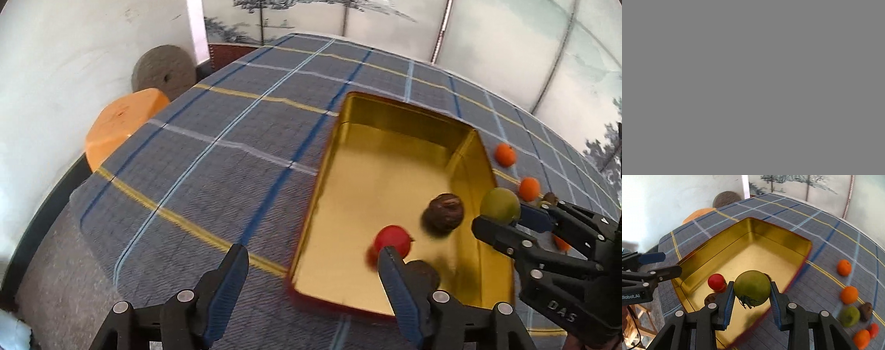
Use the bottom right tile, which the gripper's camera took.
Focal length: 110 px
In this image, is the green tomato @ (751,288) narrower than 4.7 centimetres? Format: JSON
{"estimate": true}
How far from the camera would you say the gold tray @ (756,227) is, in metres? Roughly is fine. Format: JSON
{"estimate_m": 0.28}
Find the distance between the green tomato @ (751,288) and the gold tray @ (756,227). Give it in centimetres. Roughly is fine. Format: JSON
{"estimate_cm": 21}
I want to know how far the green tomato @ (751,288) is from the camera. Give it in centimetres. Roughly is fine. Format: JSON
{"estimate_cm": 10}
